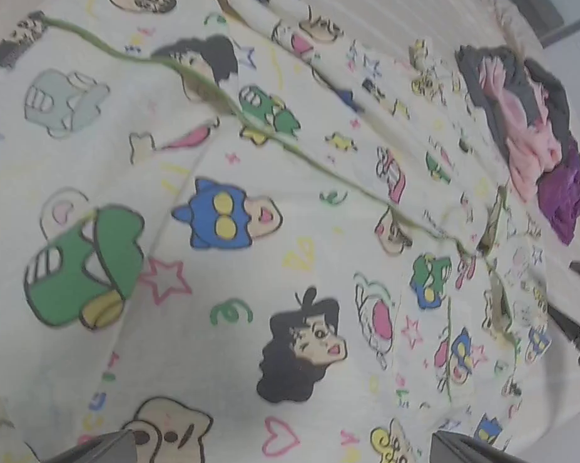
Prompt: the depth at pixel (569, 253)? Answer in centimetres. Tell me briefly.
Response: Close to 66.5cm.

Prompt: Tell me if pixel (549, 250) is beyond 20cm from the camera. Return a boolean.
Response: true

Prompt: How far away does pixel (283, 177) sit from the point where this was shot? Answer in centimetres. Tell me briefly.
Response: Somewhere near 19.3cm.

Prompt: ok so pixel (112, 247) and pixel (341, 137), which one is further away from the camera in this shot
Tell me briefly.
Response: Probably pixel (341, 137).

Prompt: Okay, pixel (134, 164) versus pixel (343, 307): which one's closer to the camera? Tell me briefly.
Response: Closer: pixel (134, 164)

